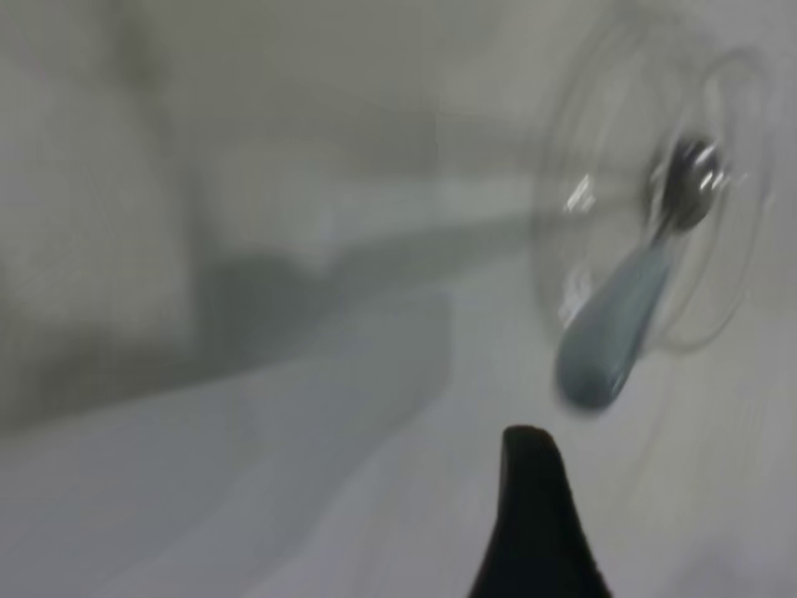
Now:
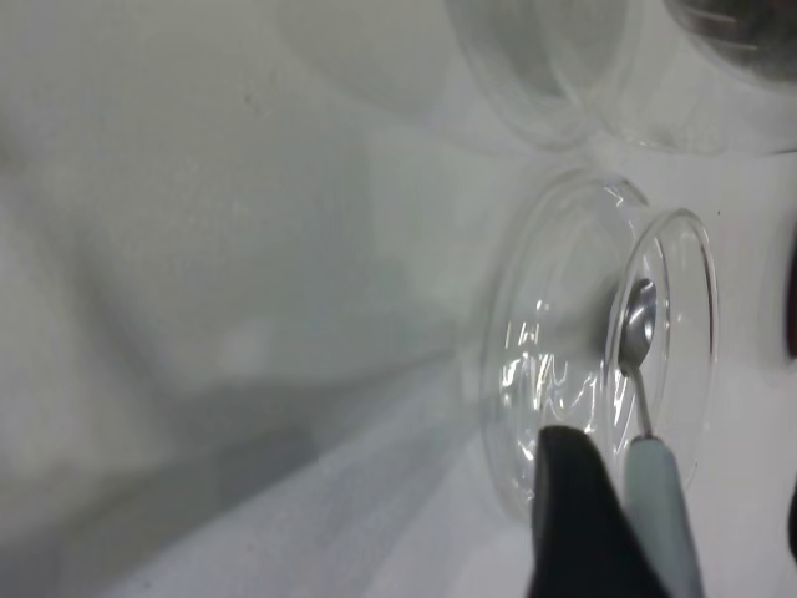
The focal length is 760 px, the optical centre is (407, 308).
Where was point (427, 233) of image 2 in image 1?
[508, 44]
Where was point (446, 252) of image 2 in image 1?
[522, 68]
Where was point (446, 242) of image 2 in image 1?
[523, 59]
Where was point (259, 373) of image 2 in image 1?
[356, 108]
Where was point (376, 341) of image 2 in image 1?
[452, 124]
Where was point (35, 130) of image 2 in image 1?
out of view
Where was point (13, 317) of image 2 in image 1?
out of view
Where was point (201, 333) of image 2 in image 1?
[316, 54]
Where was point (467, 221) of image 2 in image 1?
[545, 47]
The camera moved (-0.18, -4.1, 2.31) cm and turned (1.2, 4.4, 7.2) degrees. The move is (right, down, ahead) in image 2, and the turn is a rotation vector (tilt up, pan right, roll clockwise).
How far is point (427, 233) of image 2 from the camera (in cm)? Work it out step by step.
Same point in image 1: (508, 44)
Lens distortion: small
Corrected for the turn = (508, 44) rotated by (-1.2, -4.4, -7.2) degrees = (416, 56)
Disparity in y = 56 − 233 = -177 px
Pixels from centre = 56 − 308 = -252 px
Depth = (focal length × move down − pixels from centre × move ahead) ÷ disparity = (760 × (-4.1) − (-252) × 2.31) ÷ (-177) = (-3116 − (-582.12)) ÷ (-177) = -2533.88 ÷ (-177) = 14.3 cm
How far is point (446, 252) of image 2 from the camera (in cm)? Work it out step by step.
Same point in image 1: (522, 68)
Lens distortion: small
Corrected for the turn = (522, 68) rotated by (-1.2, -4.4, -7.2) degrees = (433, 78)
Disparity in y = 78 − 252 = -174 px
Pixels from centre = 78 − 308 = -230 px
Depth = (focal length × move down − pixels from centre × move ahead) ÷ disparity = (760 × (-4.1) − (-230) × 2.31) ÷ (-174) = (-3116 − (-531.3)) ÷ (-174) = -2584.7 ÷ (-174) = 14.9 cm
